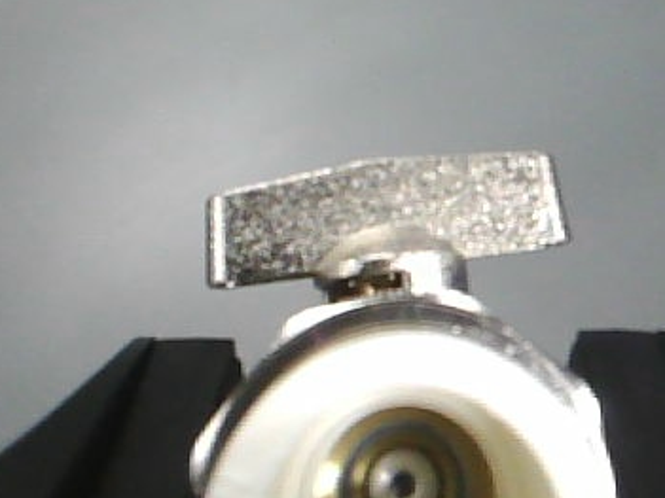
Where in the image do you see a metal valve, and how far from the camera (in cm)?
(408, 476), 9.8 cm

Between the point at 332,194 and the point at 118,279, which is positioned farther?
the point at 118,279

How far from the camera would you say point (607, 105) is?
1299 mm

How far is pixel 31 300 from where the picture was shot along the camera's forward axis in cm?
119.8

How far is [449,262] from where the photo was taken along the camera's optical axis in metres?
0.11

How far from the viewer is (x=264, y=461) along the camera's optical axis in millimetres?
92

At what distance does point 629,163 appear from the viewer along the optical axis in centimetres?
127.7

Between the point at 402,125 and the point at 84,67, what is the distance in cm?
44.6

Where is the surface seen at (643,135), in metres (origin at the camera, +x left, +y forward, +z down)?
(-0.438, 1.289, -0.158)

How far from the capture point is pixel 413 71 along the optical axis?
130.8 centimetres

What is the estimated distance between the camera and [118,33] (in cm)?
131.0

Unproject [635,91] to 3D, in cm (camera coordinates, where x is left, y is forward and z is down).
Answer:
(-43.5, 130.6, -22.4)

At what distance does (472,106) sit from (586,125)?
163mm

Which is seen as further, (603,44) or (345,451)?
(603,44)

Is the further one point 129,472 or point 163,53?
point 163,53

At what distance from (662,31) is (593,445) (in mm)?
1372

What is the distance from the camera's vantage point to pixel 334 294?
0.11 metres

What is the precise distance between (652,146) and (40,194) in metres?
0.83
